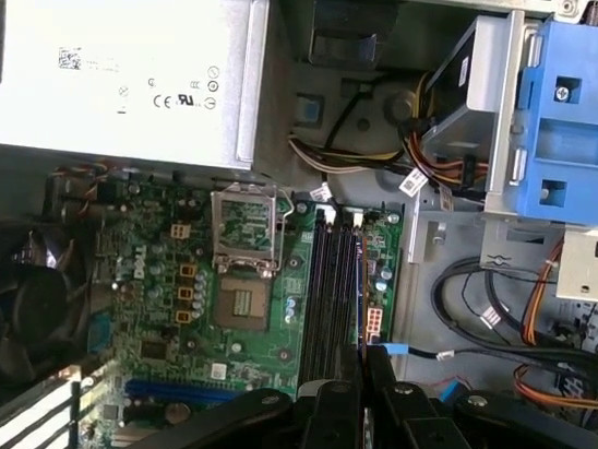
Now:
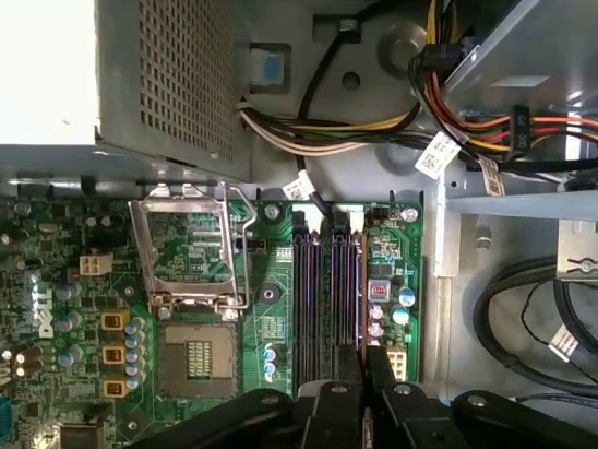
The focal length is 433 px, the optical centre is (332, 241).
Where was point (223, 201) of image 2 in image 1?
[273, 197]
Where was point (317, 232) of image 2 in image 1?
[331, 223]
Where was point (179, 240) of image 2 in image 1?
[237, 221]
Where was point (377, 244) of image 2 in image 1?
[370, 236]
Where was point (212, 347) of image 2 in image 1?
[252, 295]
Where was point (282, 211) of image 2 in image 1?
[308, 207]
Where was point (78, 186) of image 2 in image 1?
[170, 177]
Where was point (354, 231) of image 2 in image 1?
[355, 225]
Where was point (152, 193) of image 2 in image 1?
[228, 188]
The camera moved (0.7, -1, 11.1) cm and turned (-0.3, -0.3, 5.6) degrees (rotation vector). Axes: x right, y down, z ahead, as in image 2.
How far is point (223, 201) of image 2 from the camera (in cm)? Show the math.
Same point in image 1: (273, 197)
Lens distortion: small
With the camera's turn undone = (273, 197) rotated by (0.3, 0.3, -5.6) degrees = (271, 201)
Shift in x = 271 − 223 = 48 px
Pixels from centre = 271 − 332 = -61 px
Depth = (focal length × move right − pixels from centre × move ahead) / shift = (433 × 0.7 − (-61) × 11.1) / 48 = (303.1 − (-677.1)) / 48 = 980.2 / 48 = 20.4 cm
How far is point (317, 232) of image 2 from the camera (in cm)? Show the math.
Same point in image 1: (331, 223)
Lens distortion: small
With the camera's turn undone = (331, 223) rotated by (0.3, 0.3, -5.6) degrees = (331, 221)
Shift in x = 331 − 317 = 14 px
Pixels from centre = 331 − 332 = -1 px
Depth = (focal length × move right − pixels from centre × move ahead) / shift = (433 × 0.7 − (-1) × 11.1) / 14 = (303.1 − (-11.1)) / 14 = 314.2 / 14 = 22.4 cm
